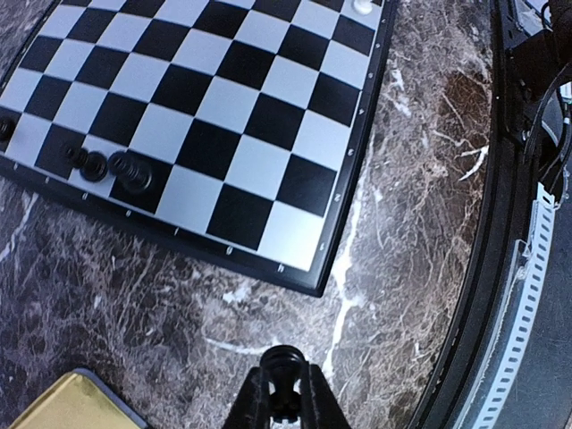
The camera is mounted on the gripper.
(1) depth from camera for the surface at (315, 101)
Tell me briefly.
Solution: It's roughly 190 millimetres from the lens.
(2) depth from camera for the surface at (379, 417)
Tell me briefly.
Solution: It's roughly 196 millimetres from the lens.
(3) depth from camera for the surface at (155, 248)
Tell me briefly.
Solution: It's roughly 181 millimetres from the lens.
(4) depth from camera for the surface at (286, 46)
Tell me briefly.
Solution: It's roughly 190 millimetres from the lens.
